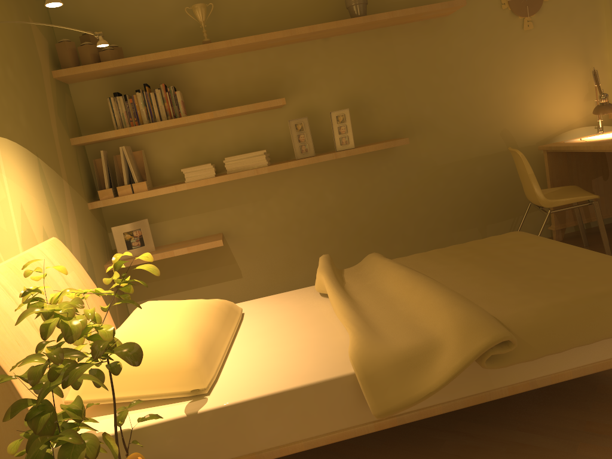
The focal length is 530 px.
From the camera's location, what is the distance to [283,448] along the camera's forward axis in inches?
64.6

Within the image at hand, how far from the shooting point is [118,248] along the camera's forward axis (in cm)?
338

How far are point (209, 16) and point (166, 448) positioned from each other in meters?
2.81

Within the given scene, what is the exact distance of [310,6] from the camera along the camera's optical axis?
3.57 m

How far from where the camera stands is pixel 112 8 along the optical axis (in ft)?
11.1

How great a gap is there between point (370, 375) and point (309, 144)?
2.19 m

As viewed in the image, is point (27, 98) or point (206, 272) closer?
point (27, 98)

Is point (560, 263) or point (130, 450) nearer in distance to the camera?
point (130, 450)

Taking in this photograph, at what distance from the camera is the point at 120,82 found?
347cm

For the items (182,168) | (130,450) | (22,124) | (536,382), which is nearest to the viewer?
(130,450)

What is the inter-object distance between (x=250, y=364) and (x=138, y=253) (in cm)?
184

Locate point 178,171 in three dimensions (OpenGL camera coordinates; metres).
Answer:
(-0.86, 0.39, -3.60)

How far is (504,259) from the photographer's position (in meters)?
2.34

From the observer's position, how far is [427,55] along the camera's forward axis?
3732 millimetres

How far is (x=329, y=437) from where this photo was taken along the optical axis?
1.66 metres

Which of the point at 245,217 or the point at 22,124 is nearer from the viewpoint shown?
the point at 22,124

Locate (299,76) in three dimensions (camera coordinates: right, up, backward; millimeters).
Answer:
(-43, 1045, -3627)

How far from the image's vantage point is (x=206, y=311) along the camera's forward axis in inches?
83.7

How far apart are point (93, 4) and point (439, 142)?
2499 millimetres

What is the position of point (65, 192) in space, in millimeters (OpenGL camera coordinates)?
(-1313, 204, -2893)

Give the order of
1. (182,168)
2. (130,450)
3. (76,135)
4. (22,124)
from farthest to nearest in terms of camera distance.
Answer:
(182,168) > (76,135) > (22,124) > (130,450)

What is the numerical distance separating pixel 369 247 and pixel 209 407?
2.44m

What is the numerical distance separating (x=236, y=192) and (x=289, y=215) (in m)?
0.41
